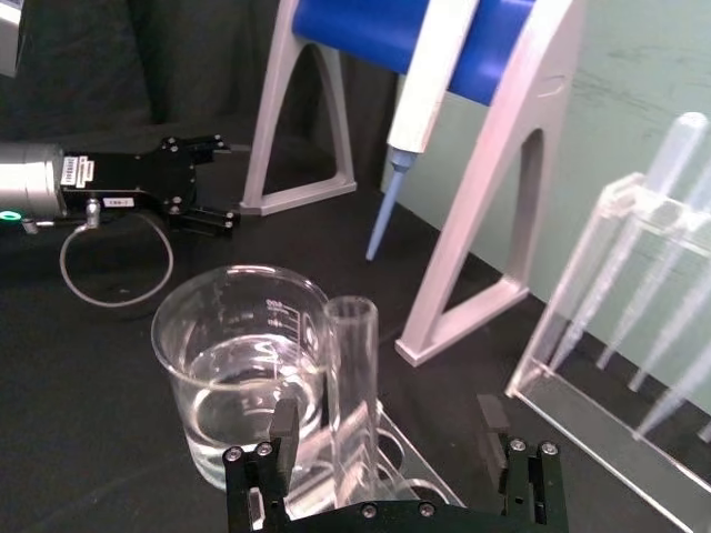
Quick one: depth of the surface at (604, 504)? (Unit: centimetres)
It's about 28.0 centimetres away.
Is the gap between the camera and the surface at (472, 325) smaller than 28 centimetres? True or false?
false
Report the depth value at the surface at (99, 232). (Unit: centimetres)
48.8 centimetres.
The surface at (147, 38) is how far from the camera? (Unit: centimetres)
69.3 centimetres, roughly.
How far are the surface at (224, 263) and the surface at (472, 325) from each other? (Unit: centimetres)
I get 26.5 centimetres.
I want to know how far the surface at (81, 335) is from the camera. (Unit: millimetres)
The depth is 374 millimetres.
